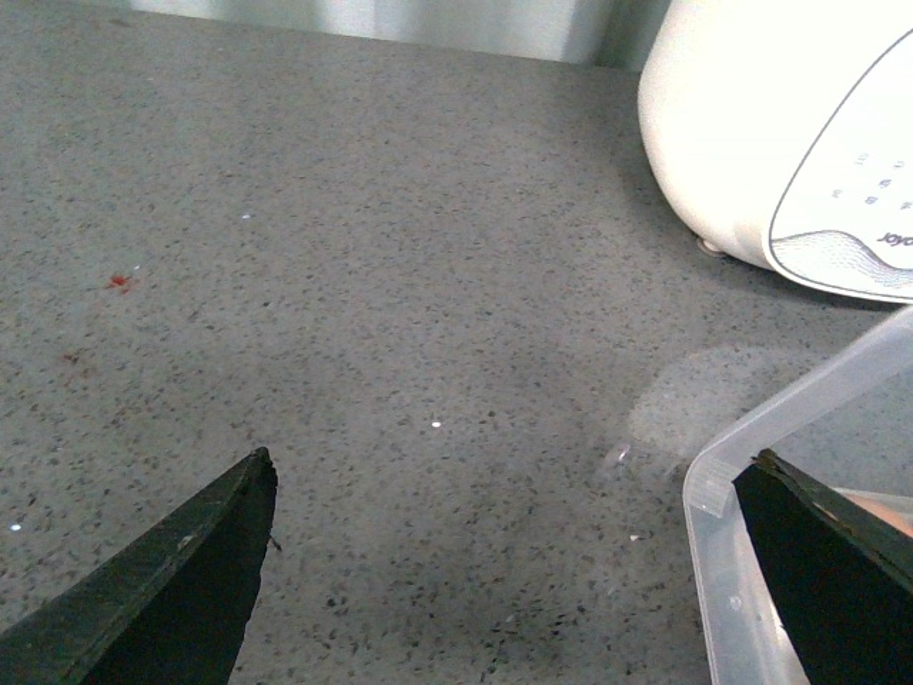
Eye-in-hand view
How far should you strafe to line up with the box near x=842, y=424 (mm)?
right 163
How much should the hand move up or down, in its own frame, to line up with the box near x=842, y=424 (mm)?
down 84
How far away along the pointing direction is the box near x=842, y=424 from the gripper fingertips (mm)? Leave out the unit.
123
